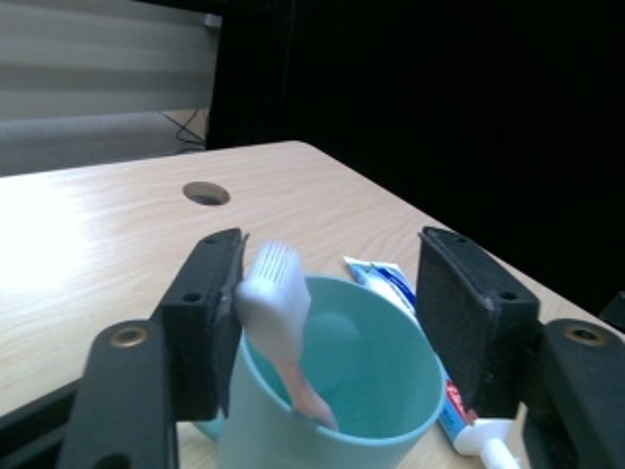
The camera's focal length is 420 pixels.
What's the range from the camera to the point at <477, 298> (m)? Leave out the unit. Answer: 0.077
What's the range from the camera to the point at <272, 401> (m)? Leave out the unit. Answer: 0.139
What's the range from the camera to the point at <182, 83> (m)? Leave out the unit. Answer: 1.637
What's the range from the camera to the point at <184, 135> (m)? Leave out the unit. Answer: 2.083
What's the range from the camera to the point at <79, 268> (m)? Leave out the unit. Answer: 0.294
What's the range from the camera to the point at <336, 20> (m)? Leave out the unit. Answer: 1.126
